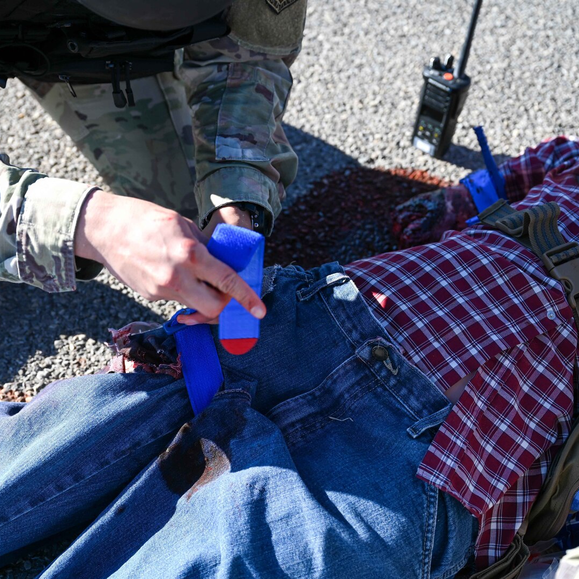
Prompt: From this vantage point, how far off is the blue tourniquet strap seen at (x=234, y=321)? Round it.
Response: 0.75m

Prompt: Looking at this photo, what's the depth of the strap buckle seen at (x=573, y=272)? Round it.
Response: 0.85m

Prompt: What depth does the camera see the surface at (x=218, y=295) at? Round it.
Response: 0.74m

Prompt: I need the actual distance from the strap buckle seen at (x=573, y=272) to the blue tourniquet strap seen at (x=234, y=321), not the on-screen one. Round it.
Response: 0.30m

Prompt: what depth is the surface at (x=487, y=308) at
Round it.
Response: 0.84m

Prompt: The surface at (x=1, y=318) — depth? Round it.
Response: 1.04m

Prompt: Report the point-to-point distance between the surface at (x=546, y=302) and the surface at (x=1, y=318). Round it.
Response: 0.53m

